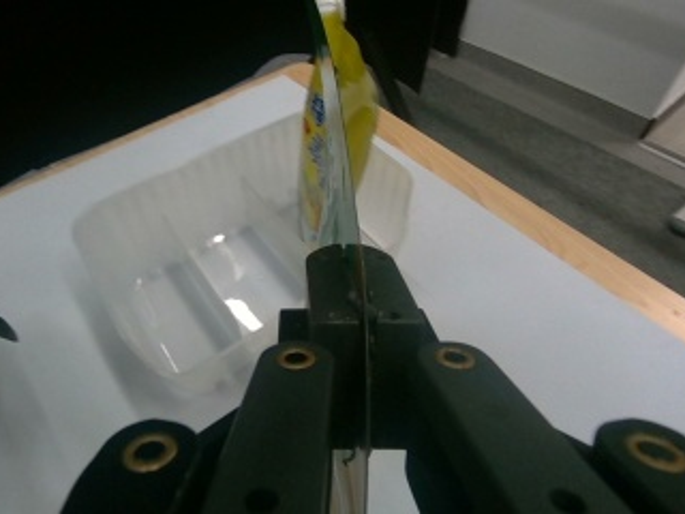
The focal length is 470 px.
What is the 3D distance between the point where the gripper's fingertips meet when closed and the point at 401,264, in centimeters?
31.1

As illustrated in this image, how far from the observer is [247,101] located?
0.582m

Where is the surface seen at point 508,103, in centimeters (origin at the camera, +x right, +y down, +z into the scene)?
(58.9, -54.8, 171.3)

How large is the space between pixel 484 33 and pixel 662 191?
0.828 metres

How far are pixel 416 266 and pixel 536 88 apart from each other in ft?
5.213

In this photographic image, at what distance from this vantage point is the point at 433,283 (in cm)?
40.7

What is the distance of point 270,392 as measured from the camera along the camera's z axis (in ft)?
0.210

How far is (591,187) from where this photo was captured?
145.3 cm

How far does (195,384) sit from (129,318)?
9.2cm

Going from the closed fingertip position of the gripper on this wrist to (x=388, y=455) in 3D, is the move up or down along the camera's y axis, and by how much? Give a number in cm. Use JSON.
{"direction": "down", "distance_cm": 12.6}

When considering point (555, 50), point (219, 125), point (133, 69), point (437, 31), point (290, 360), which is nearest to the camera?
point (290, 360)

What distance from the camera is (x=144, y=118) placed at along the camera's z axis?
129.4 cm

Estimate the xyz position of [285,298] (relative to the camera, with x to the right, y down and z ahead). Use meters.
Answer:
(-0.049, 0.036, 0.395)

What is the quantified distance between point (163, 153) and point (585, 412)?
0.474 metres

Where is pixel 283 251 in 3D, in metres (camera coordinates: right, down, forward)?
(-0.054, -0.005, 0.418)

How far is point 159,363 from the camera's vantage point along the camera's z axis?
351mm

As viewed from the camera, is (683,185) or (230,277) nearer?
(230,277)

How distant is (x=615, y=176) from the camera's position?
148.5 centimetres

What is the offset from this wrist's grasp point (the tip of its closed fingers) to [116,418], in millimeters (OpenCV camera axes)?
(-166, 110, 215)

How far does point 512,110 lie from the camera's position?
168.8 centimetres

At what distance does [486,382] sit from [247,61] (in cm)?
151.7

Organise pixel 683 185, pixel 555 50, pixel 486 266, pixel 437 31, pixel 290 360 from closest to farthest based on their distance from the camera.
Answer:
pixel 290 360 < pixel 486 266 < pixel 683 185 < pixel 555 50 < pixel 437 31

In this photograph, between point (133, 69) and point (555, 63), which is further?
point (555, 63)

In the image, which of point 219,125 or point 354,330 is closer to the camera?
point 354,330

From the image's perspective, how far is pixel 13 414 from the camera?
325 mm

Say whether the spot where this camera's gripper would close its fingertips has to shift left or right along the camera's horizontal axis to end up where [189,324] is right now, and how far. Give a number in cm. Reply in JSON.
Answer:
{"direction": "left", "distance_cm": 12.7}

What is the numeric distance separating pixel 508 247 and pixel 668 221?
1.174m
